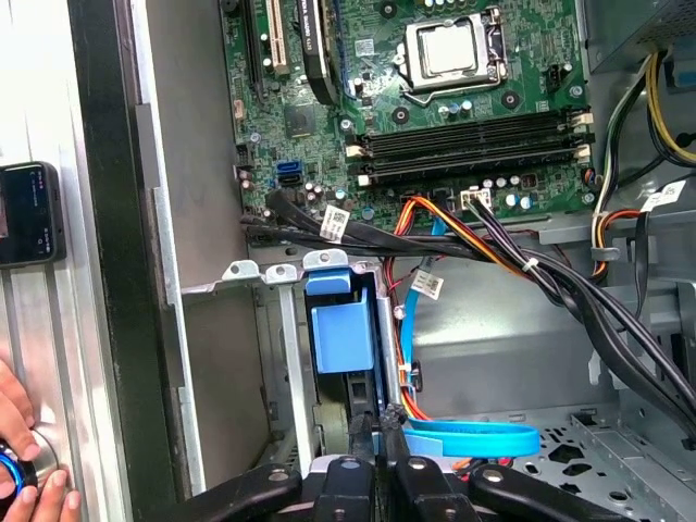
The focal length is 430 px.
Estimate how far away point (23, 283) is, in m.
0.350
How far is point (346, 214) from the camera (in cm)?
23.4
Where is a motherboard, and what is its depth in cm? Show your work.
Pixel: (371, 103)
Opposite edges: (233, 114), (591, 114)
Size in pixels = 591 − 233 = 358 px
True size ≈ 24.1 cm
Distance = focal length × true size ÷ size in pixels = 430 × 24.1 ÷ 358 = 28.9 cm
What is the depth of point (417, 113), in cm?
29.8
